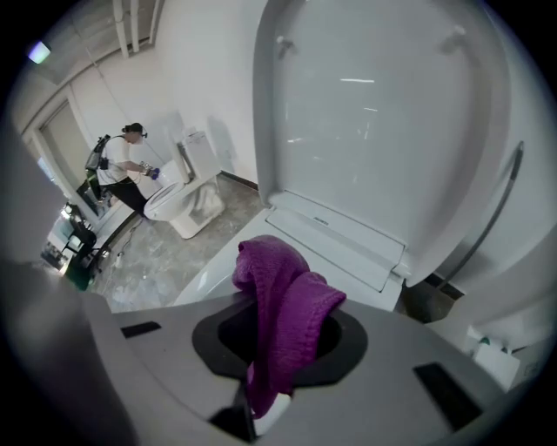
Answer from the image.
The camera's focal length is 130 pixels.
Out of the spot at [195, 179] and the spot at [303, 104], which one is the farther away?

spot at [195, 179]

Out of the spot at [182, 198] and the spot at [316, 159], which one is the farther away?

spot at [182, 198]

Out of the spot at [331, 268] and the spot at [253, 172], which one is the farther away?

spot at [253, 172]

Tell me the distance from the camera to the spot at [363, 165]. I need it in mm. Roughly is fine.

188

